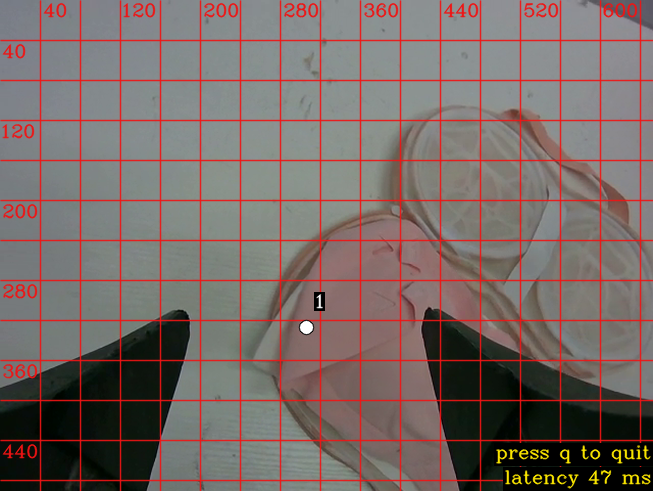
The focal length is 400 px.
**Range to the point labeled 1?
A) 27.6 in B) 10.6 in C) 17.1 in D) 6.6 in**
B

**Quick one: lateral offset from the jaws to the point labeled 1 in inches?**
Left: 0.4 in.

